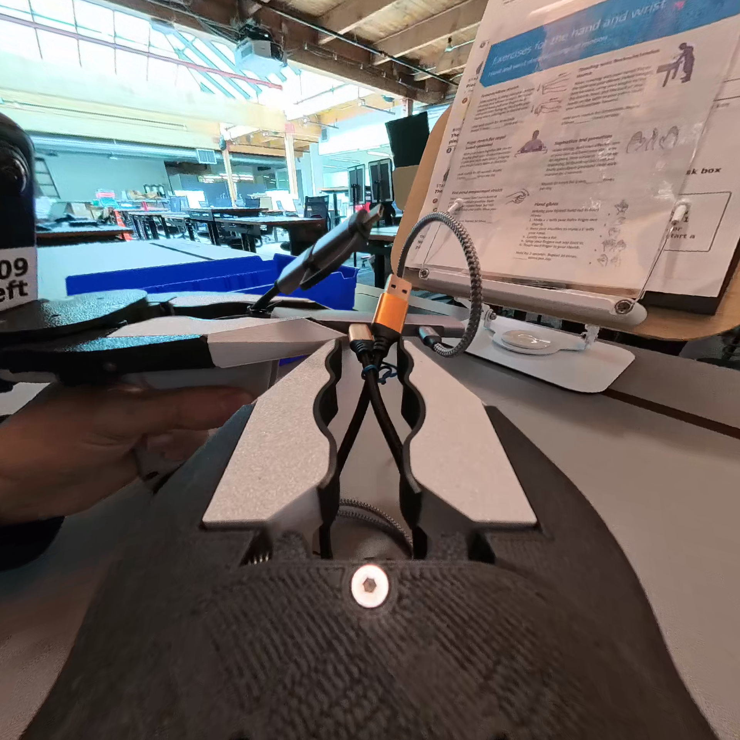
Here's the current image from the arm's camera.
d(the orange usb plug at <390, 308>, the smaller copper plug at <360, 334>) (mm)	19
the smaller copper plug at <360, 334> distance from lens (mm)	145
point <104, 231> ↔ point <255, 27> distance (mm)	3866
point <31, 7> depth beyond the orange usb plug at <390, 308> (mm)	3416
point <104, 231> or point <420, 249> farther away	point <104, 231>
